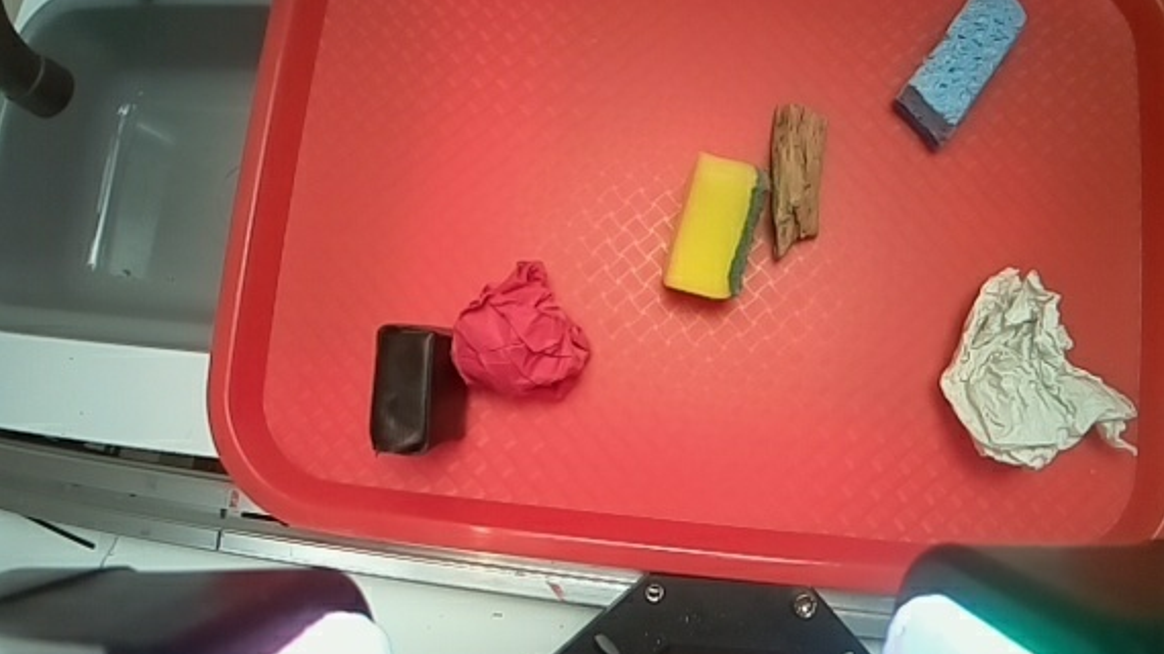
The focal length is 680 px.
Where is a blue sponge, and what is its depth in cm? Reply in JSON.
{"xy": [962, 60], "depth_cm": 27.0}
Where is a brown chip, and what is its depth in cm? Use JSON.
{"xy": [797, 176], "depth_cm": 27.0}
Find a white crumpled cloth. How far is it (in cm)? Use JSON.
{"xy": [1028, 372], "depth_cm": 24.9}
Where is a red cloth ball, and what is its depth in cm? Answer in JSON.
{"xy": [519, 334], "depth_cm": 24.1}
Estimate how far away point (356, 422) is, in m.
0.277
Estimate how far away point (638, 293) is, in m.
0.279
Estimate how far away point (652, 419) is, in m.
0.273
